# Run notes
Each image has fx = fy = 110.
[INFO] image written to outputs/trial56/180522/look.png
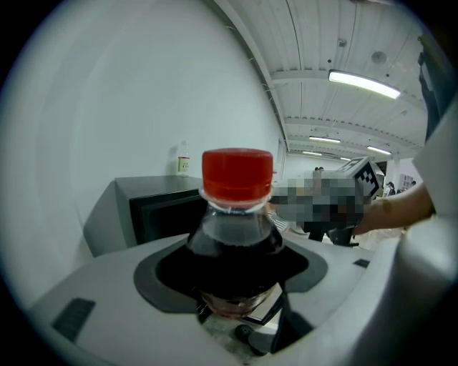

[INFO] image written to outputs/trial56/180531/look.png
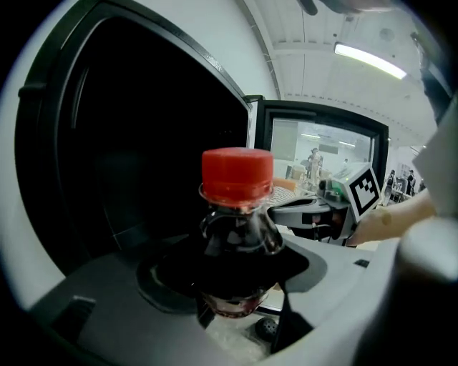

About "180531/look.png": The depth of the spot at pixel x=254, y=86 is one hundred seven centimetres.
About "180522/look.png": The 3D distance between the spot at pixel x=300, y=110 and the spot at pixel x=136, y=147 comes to three hundred forty-eight centimetres.
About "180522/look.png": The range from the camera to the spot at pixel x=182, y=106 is fifty-three centimetres.
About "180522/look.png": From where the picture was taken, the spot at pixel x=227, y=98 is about eighty-five centimetres away.
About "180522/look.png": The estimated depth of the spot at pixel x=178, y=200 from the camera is twenty-six centimetres.
